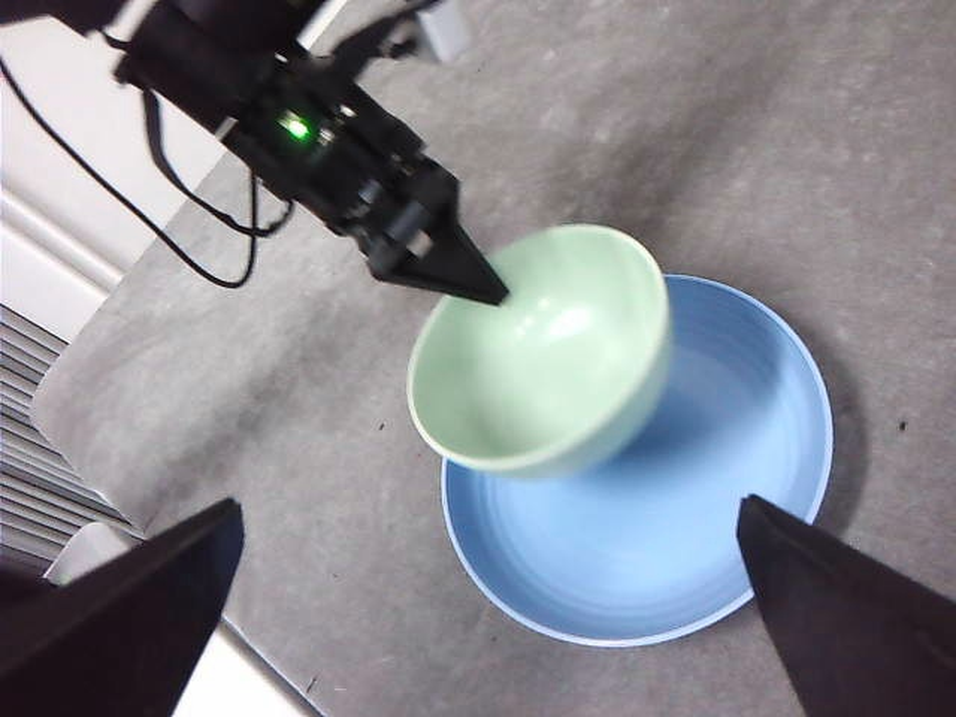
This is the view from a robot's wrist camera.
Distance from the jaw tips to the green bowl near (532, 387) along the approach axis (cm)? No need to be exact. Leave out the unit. 24
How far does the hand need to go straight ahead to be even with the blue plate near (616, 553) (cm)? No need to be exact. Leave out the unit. 17
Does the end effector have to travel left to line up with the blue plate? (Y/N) N
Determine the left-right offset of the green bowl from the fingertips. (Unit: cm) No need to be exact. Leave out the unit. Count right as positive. 2
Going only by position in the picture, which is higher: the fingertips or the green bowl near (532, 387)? the green bowl near (532, 387)
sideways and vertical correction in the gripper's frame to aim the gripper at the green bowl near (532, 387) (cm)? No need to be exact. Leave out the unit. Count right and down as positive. [2, 8]
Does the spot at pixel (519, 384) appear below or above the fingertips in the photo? above
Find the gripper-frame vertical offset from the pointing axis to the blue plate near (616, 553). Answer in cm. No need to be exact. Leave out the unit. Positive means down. 13
